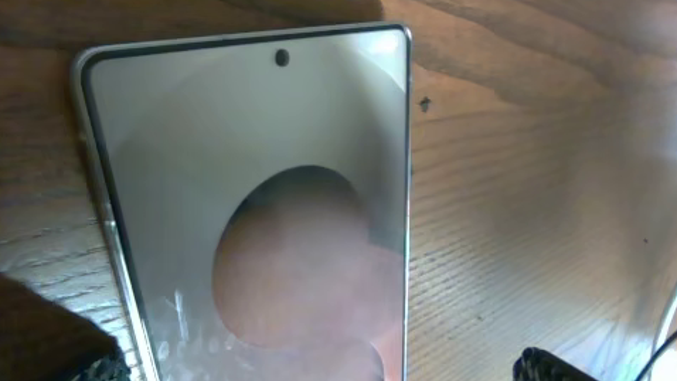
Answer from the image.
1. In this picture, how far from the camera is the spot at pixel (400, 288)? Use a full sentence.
Looking through the camera, the spot at pixel (400, 288) is about 5.6 inches away.
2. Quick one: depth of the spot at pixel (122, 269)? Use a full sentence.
The distance between the camera and the spot at pixel (122, 269) comes out to 3.4 inches.
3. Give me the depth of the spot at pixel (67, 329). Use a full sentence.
The range from the camera to the spot at pixel (67, 329) is 3.3 inches.
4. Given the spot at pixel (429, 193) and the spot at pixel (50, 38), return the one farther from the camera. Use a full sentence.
Out of the spot at pixel (429, 193) and the spot at pixel (50, 38), the one further from the camera is the spot at pixel (429, 193).
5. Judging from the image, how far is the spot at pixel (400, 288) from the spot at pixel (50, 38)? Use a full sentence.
The distance from the spot at pixel (400, 288) to the spot at pixel (50, 38) is 4.3 inches.
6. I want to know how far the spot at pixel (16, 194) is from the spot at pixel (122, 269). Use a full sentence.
In the real scene, the spot at pixel (16, 194) and the spot at pixel (122, 269) are separated by 0.9 inches, point to point.
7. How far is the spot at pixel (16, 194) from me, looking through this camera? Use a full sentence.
The image puts the spot at pixel (16, 194) at a depth of 2.9 inches.
